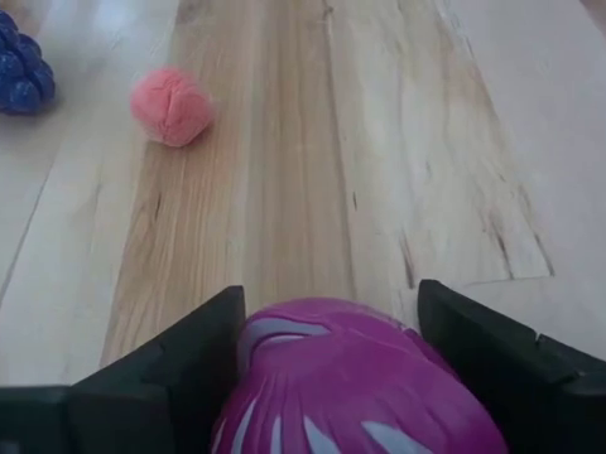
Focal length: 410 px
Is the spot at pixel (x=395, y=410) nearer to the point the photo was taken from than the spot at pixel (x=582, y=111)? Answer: yes
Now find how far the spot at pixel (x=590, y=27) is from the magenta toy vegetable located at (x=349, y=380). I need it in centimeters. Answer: 14.4
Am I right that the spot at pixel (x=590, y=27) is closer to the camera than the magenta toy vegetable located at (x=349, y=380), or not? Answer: no
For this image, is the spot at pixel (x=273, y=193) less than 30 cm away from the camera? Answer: yes
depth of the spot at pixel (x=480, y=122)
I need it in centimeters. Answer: 12.7
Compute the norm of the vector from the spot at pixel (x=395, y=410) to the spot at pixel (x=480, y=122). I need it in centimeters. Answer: 9.7
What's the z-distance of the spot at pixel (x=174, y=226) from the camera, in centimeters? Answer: 12.9
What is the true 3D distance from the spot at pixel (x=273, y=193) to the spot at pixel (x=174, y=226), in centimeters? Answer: 3.3
